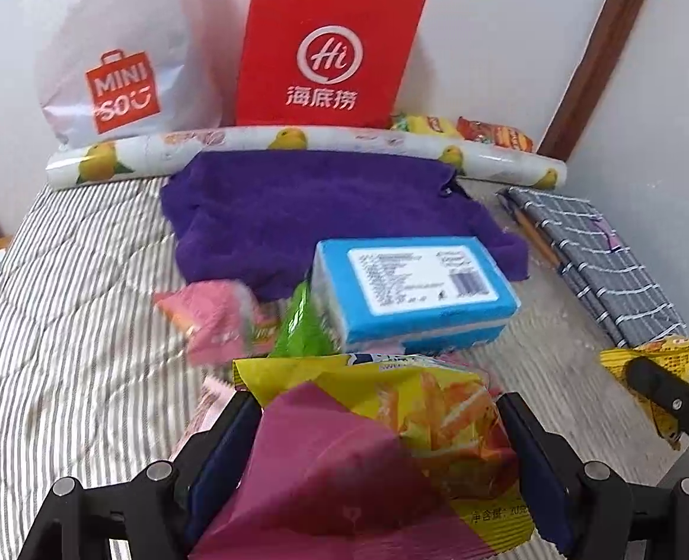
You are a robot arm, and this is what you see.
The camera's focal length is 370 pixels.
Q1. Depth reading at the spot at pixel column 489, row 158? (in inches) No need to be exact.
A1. approx. 21 inches

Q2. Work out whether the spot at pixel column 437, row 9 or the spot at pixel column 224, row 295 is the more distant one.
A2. the spot at pixel column 437, row 9

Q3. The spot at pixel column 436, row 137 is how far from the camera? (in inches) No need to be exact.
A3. approx. 20 inches

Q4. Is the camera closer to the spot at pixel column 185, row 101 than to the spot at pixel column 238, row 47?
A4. yes

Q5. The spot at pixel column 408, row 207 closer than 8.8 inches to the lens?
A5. no

